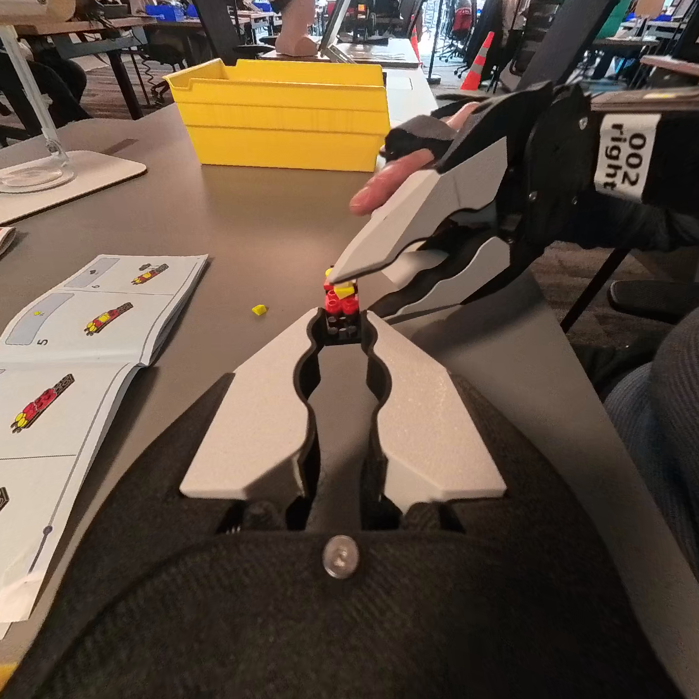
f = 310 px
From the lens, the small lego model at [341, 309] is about 0.143 meters away.
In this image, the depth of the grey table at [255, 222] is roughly 0.354 meters.
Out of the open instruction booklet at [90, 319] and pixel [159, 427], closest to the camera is pixel [159, 427].
